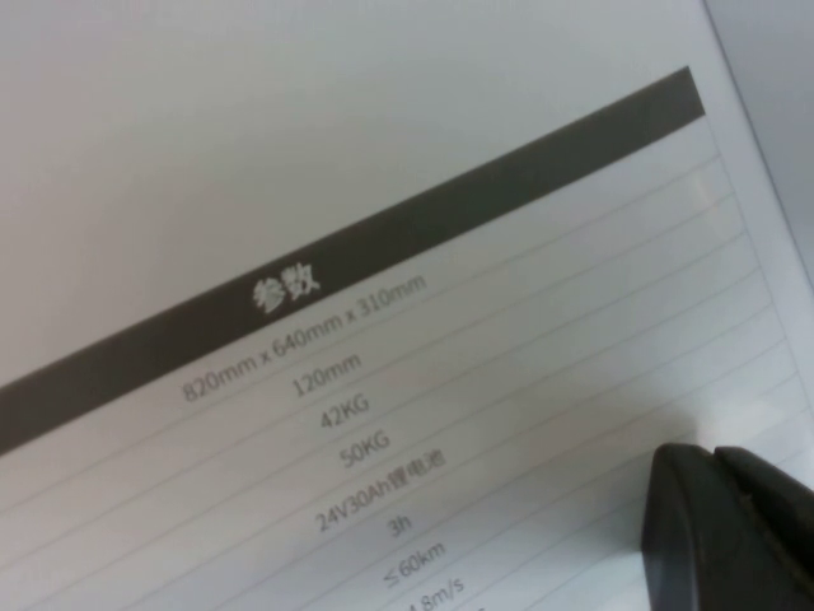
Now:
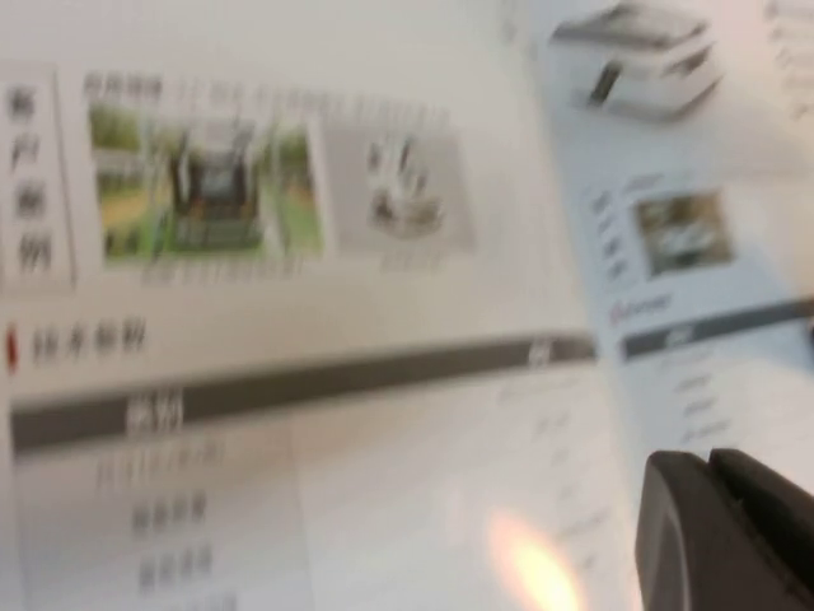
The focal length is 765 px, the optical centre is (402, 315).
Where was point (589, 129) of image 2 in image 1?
out of view
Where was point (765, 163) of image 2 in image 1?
out of view
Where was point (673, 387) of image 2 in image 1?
out of view
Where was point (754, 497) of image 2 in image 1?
on the gripper
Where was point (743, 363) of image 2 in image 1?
out of view
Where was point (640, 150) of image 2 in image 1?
out of view
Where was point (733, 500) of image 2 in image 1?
on the gripper
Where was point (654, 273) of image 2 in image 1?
out of view
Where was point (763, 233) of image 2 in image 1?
out of view
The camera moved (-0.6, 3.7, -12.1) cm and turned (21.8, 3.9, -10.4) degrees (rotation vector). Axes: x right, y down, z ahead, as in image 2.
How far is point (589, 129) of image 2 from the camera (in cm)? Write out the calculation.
In image 1: out of view, so can't triangulate
Depth ≈ 30.7 cm
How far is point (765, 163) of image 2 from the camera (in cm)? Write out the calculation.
In image 1: out of view, so can't triangulate
Depth ≈ 34.4 cm
